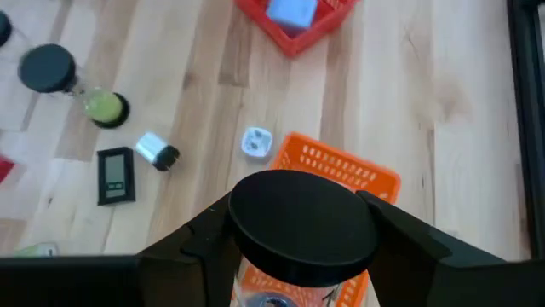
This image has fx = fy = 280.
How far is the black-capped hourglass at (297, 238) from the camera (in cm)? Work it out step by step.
Real size ≈ 3.9 cm
Endpoints: (234, 238), (375, 238)
Size in the image = 375 − 234 = 141 px
Distance = focal length × real size / size in the image = 280 × 3.9 / 141 = 7.7 cm
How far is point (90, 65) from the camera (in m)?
0.355
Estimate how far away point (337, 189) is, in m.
0.097
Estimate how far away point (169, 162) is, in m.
0.307
